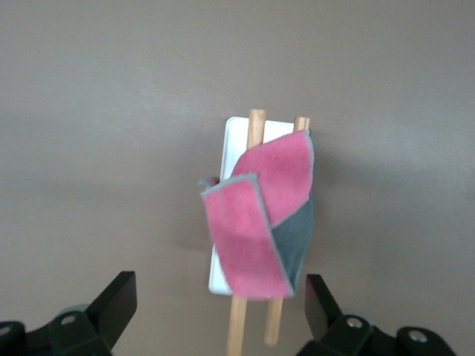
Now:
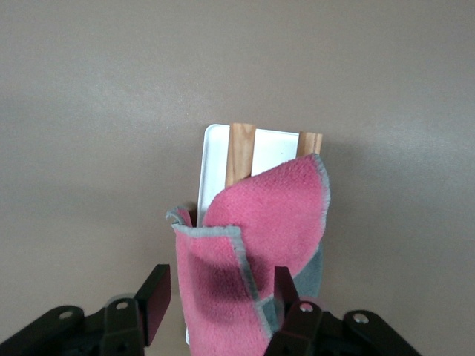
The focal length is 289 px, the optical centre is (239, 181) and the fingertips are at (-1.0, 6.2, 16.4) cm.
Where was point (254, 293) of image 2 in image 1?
[265, 219]
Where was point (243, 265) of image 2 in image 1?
[258, 199]
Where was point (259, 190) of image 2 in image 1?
[268, 151]
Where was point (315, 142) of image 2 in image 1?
[305, 122]
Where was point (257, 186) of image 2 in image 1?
[267, 148]
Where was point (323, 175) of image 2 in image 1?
[309, 142]
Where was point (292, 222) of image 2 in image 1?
[290, 174]
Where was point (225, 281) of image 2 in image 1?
[246, 210]
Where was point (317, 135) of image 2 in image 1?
[306, 118]
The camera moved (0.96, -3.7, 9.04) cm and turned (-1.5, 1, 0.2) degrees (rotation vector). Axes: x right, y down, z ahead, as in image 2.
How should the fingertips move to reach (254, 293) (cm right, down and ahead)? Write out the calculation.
In image 1: (265, 219)
Lens distortion: small
Corrected for the turn = (265, 219) rotated by (1.5, -1, -0.2) degrees = (260, 211)
Parallax in y = 211 - 293 = -82 px
Pixels from centre = 211 - 181 = 30 px
Depth = (focal length * move down - pixels from centre * move ahead) / parallax = (289 * (-3.7) - 30 * 9.04) / (-82) = (-1069.3 - 271.2) / (-82) = -1340.5 / (-82) = 16.3 cm
Right of the camera = (x - centre x) * depth / focal length = (254 - 239) * 16.3 / 289 = 0.8 cm
Down from the camera = (y - centre y) * depth / focal length = (293 - 181) * 16.3 / 289 = 6.3 cm
Offset = (right, down, depth) - fingertips = (0.8, 6.3, 16.3) - (-1.0, 6.2, 16.4) = (1.8, 0.1, -0.1) cm
Would the fingertips close on that exact spot? yes
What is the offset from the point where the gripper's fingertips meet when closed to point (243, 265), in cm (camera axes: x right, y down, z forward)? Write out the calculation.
In image 1: (258, 199)
Lens distortion: small
Corrected for the turn = (258, 199) rotated by (1.5, -1, -0.2) degrees = (253, 191)
Parallax in y = 191 - 265 = -74 px
Pixels from centre = 191 - 181 = 10 px
Depth = (focal length * move down - pixels from centre * move ahead) / parallax = (289 * (-3.7) - 10 * 9.04) / (-74) = (-1069.3 - 90.4) / (-74) = -1159.7 / (-74) = 15.7 cm
Right of the camera = (x - centre x) * depth / focal length = (243 - 239) * 15.7 / 289 = 0.2 cm
Down from the camera = (y - centre y) * depth / focal length = (265 - 181) * 15.7 / 289 = 4.6 cm
Offset = (right, down, depth) - fingertips = (0.2, 4.6, 15.7) - (-1.0, 6.2, 16.4) = (1.2, -1.6, -0.7) cm
Would the fingertips close on that exact spot? maybe
